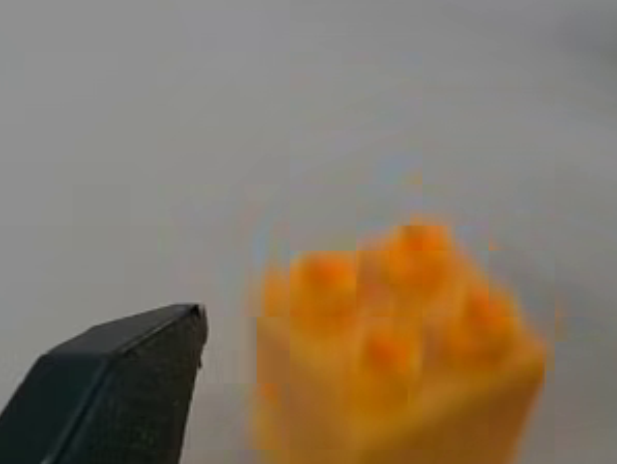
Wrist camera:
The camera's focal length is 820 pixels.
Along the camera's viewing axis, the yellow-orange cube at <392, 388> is 10.1 centimetres out.
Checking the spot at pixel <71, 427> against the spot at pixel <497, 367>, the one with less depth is the spot at pixel <71, 427>.
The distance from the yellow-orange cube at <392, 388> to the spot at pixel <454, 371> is 0.9 centimetres.
